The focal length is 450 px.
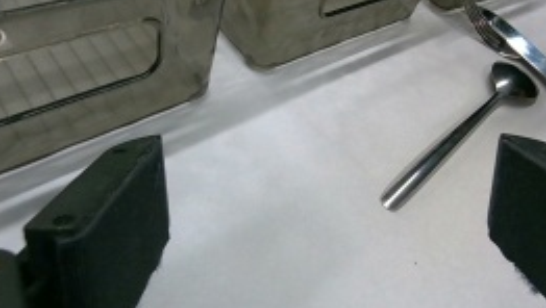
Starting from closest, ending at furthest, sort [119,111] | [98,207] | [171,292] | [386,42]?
[98,207], [171,292], [119,111], [386,42]

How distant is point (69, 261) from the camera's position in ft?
0.213

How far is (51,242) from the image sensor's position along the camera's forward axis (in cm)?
6.5

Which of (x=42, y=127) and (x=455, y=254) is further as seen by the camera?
(x=455, y=254)

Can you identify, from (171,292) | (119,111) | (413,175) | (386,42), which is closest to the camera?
(171,292)

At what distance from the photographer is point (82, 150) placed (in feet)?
0.664

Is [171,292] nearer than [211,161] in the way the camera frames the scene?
Yes

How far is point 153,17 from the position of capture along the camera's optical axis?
17.2 cm

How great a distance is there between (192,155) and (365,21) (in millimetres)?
148

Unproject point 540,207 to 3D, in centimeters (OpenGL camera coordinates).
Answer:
(5.0, -1.0, -8.3)

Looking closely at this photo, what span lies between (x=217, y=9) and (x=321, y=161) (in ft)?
0.297

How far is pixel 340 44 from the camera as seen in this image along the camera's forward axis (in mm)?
292

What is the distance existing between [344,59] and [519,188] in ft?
0.682

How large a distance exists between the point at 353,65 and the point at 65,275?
0.797 ft

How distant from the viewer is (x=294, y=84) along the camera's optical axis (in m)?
0.260

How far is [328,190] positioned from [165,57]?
98 millimetres

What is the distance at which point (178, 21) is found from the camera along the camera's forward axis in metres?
0.182

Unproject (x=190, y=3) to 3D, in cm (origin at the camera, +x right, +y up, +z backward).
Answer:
(-3.3, 6.0, -17.8)

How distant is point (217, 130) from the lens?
0.746ft

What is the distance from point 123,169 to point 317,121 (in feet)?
0.564

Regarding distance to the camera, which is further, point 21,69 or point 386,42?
point 386,42

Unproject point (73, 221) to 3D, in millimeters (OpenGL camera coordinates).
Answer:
(-29, -10, -68)

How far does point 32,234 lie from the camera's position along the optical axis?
6.6 centimetres
